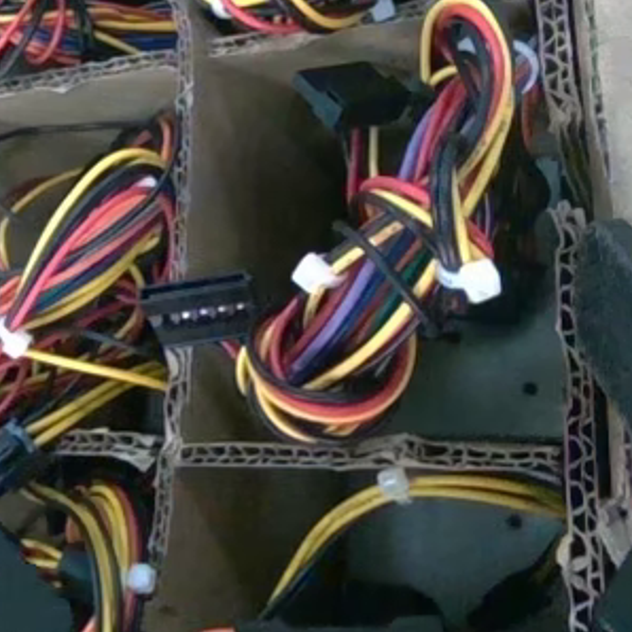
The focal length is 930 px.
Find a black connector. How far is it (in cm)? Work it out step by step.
Location: (200, 308)
Edge pixels: (149, 320), (256, 302)
Size in pixels = sqrt((256 - 149)^2 + (320 - 302)^2) = 109 px
True size ≈ 2.2 cm
Depth = focal length * true size / size in pixels = 930 * 2.2 / 109 = 18.8 cm
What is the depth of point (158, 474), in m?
0.19
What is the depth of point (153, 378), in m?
0.20
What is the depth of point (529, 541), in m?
0.25
